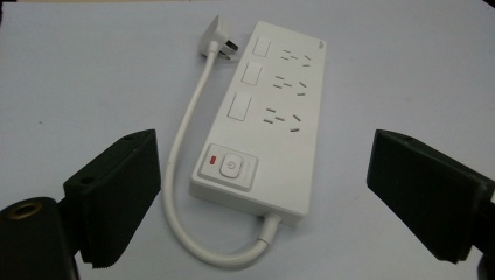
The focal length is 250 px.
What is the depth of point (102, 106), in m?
0.223
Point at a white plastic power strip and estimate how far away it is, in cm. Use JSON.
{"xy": [253, 170], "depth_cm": 18.6}
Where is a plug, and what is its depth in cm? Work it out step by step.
Position in the image: (215, 40)
Endpoints: (205, 31), (234, 51)
Size in the image = sqrt((234 - 205)**2 + (51 - 31)**2) = 35 px
Actual size ~ 3.7 cm
Depth = focal length * actual size / size in the image = 250 * 3.7 / 35 = 26.4 cm
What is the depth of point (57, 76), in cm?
23.3
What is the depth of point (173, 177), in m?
0.199
